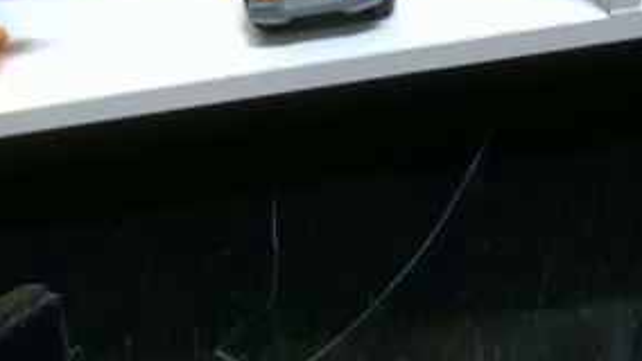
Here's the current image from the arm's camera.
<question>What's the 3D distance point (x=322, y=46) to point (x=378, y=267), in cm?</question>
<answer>They're about 10 centimeters apart.</answer>
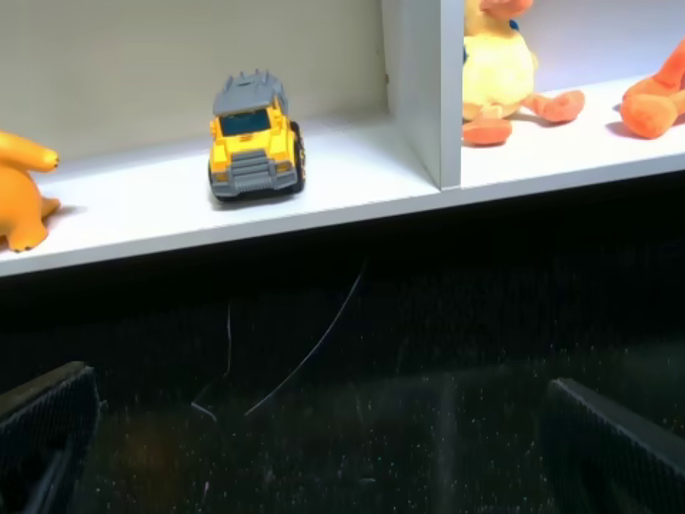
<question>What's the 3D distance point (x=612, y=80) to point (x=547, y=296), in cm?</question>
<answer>They're about 21 centimeters apart.</answer>
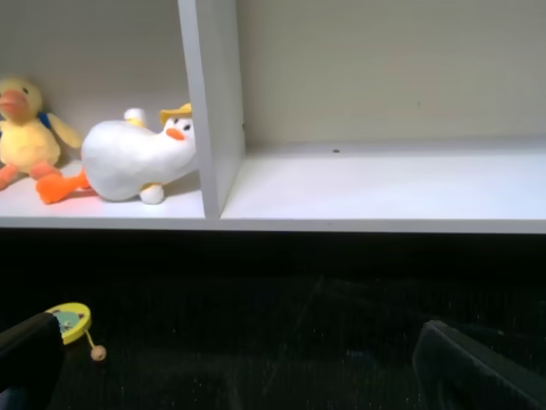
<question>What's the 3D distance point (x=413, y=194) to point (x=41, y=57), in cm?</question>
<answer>They're about 43 centimeters apart.</answer>
